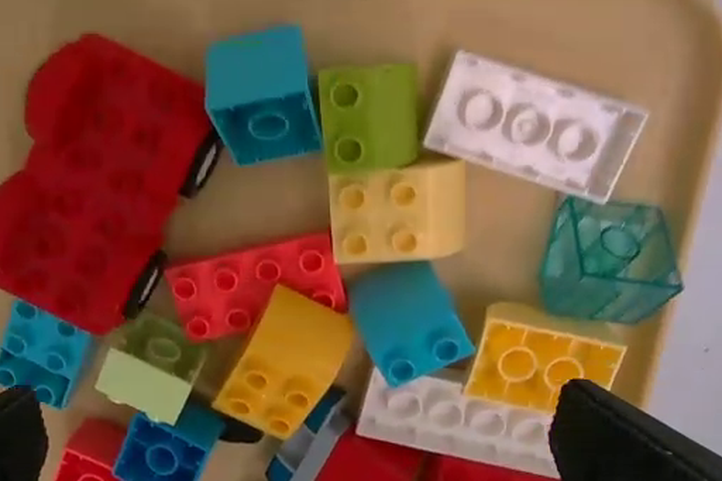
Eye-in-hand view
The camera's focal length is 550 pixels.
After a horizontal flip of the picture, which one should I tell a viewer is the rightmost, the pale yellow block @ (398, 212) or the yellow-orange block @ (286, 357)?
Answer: the yellow-orange block
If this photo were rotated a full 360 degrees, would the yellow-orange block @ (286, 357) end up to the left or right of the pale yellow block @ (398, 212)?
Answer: left
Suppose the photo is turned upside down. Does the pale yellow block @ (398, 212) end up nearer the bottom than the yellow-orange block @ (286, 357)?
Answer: yes
